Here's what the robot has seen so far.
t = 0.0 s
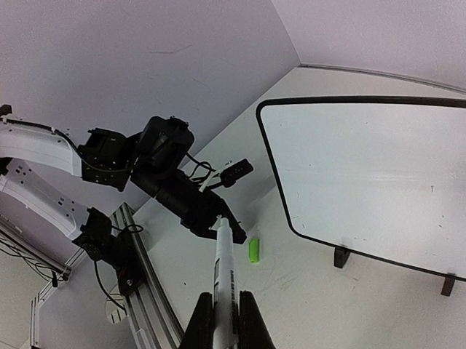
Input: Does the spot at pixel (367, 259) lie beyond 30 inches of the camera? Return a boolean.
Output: false
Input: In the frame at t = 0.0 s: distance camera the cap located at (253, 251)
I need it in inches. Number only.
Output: 15.6
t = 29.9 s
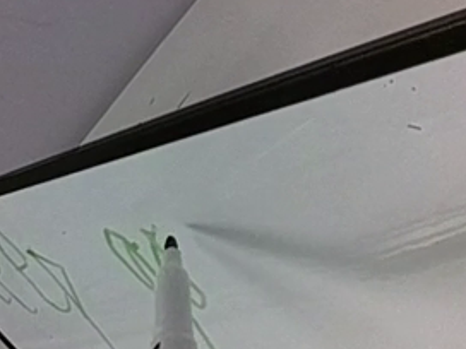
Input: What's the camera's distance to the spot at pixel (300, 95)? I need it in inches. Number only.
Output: 4.4
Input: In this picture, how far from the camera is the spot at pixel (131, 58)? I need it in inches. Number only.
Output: 30.7
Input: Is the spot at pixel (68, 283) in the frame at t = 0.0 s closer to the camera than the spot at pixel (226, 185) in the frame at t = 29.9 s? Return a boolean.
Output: false
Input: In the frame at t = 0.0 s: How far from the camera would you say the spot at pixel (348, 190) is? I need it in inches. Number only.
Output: 9.9
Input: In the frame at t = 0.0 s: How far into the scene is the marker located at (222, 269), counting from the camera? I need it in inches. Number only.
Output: 4.2
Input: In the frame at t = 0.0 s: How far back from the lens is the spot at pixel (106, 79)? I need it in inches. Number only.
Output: 21.3
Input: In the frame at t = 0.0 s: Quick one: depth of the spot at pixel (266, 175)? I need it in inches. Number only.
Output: 20.2
